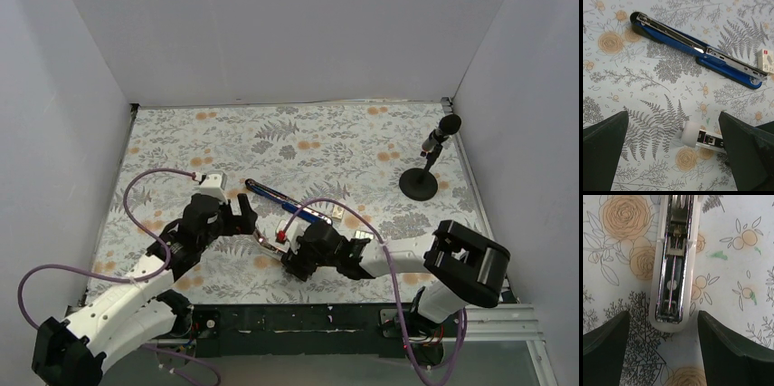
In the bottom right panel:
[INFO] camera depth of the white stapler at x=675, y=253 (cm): 13
